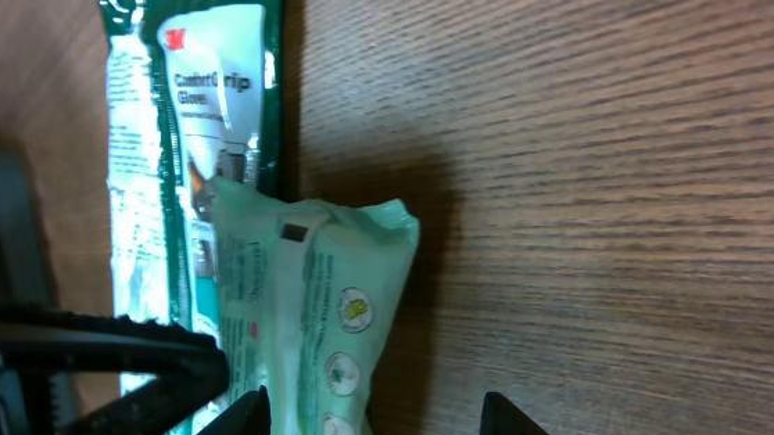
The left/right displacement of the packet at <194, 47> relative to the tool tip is 2.7 in to the left.
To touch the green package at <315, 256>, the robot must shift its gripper 0.7 in to the left, 0.6 in up and 1.8 in forward.
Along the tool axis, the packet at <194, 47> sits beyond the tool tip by 4.5 in.
